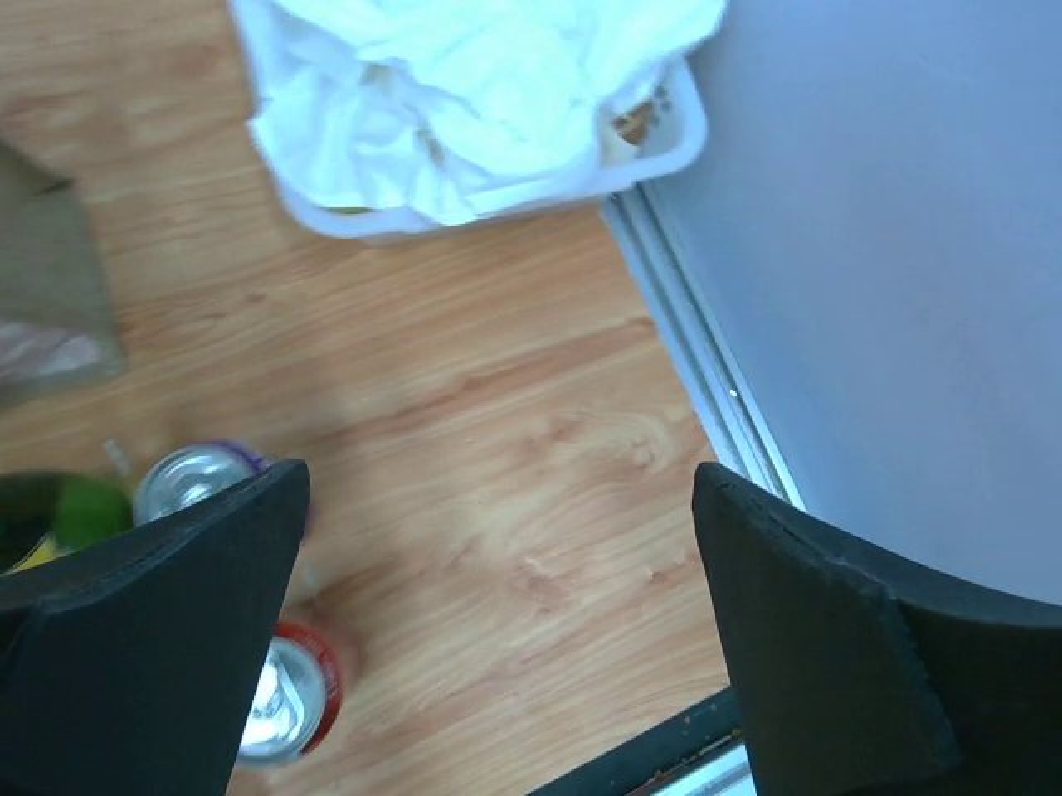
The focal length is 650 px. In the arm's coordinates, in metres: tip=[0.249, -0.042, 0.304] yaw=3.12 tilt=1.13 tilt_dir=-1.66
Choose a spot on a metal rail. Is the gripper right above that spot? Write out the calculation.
Metal rail: at (697, 365)
Going straight down, the gripper lands at: (455, 532)
Error right in the picture ≈ 0.182 m
Error up in the picture ≈ 0.129 m
Picture right, in the arm's axes = (cos(yaw), sin(yaw)) = (cos(3.12), sin(3.12)) = (-1.000, 0.022)
Picture up, in the arm's axes = (-sin(yaw), cos(yaw)) = (-0.022, -1.000)
Move = error right × picture right + error up × picture up = 0.182 × (-1.000, 0.022) + 0.129 × (-0.022, -1.000) = (-0.185, -0.125) m
Goal = tip + move = (0.249, -0.042) + (-0.185, -0.125) = (0.064, -0.167) m
Length of the move = √((-0.185)² + (-0.125)²) = 0.223 m
Lined up (within 0.02 m)? 0.223 ≥ 0.02, so no
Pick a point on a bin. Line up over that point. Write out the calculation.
Bin: at (341, 219)
Going straight down, the gripper lands at: (455, 532)
Error right in the picture ≈ -0.073 m
Error up in the picture ≈ 0.164 m
Picture right, in the arm's axes = (cos(yaw), sin(yaw)) = (cos(3.12), sin(3.12)) = (-1.000, 0.022)
Picture up, in the arm's axes = (-sin(yaw), cos(yaw)) = (-0.022, -1.000)
Move = error right × picture right + error up × picture up = -0.073 × (-1.000, 0.022) + 0.164 × (-0.022, -1.000) = (0.069, -0.166) m
Goal = tip + move = (0.249, -0.042) + (0.069, -0.166) = (0.318, -0.208) m
Length of the move = √(0.069² + (-0.166)²) = 0.180 m
Lined up before the move (within 0.02 m)? 0.180 ≥ 0.02, so no
